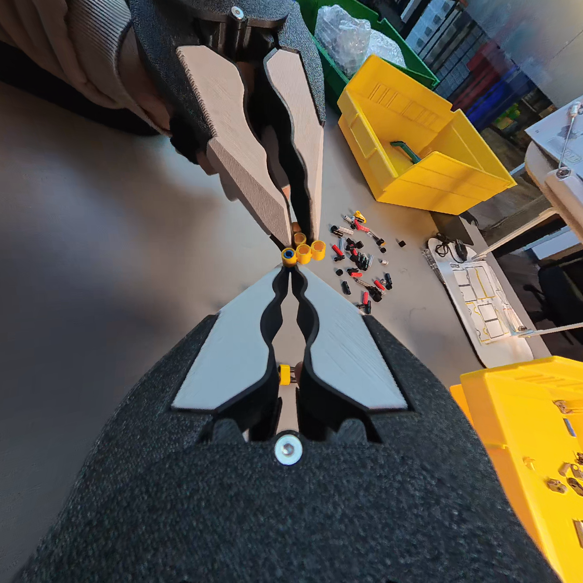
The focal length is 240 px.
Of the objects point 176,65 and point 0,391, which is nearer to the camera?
point 176,65

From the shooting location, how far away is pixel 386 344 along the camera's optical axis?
0.083 metres

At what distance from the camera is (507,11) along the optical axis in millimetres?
3301

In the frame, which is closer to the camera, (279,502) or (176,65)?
(279,502)

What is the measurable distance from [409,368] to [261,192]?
0.318 feet

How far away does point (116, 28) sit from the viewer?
0.147 metres

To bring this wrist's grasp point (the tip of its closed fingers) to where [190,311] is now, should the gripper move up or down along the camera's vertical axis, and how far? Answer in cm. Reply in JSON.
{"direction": "down", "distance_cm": 3.0}

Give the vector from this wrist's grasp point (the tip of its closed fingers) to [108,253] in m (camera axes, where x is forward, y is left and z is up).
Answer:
(0.026, 0.134, 0.013)

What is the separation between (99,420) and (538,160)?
51.5 centimetres

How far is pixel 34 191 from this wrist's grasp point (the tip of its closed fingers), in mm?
192

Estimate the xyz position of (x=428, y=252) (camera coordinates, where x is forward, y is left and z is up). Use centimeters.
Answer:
(38.9, -21.8, 6.2)

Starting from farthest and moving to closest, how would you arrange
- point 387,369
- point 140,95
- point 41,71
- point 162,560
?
point 41,71 → point 140,95 → point 387,369 → point 162,560

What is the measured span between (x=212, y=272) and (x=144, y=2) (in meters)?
0.151

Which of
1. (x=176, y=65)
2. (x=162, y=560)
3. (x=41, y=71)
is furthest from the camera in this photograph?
(x=41, y=71)

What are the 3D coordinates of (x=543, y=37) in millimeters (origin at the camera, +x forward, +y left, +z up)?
(2999, -3088, 3118)

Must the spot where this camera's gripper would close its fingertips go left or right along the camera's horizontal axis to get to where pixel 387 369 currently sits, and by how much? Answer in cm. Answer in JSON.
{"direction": "right", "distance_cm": 2.9}

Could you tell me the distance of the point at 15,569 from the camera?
10.6 centimetres

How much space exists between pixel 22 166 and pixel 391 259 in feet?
1.243

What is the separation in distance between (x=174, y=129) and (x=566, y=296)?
223.0cm

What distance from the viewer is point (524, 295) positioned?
7.544 feet

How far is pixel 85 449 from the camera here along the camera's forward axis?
131 millimetres

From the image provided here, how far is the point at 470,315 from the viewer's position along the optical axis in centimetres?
36.1

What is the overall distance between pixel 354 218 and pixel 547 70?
15.634 feet

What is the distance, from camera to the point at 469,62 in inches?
149.89

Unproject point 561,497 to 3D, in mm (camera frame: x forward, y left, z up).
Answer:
(284, -314, -239)

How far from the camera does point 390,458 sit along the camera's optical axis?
50mm

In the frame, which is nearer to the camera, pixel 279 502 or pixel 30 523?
pixel 279 502
